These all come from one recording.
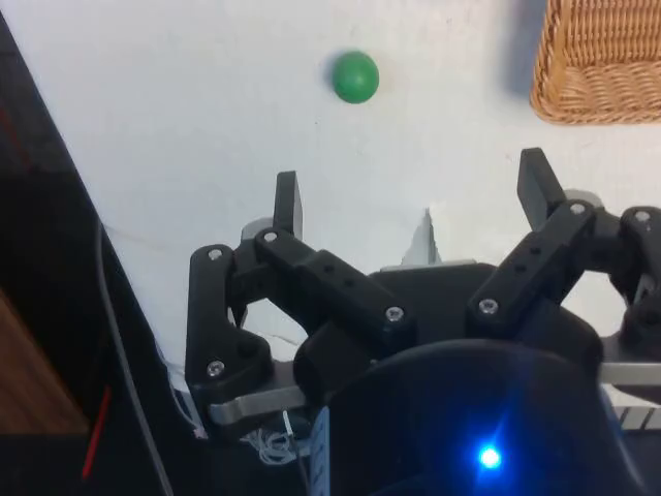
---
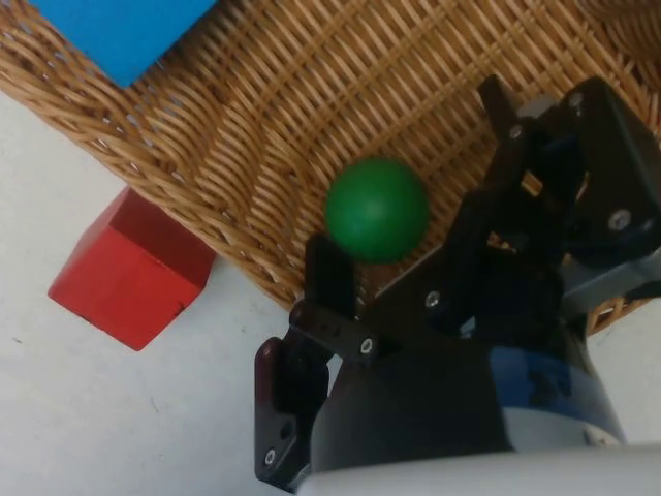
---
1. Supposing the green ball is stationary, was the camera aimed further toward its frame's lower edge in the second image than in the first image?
no
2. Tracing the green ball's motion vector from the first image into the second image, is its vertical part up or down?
down
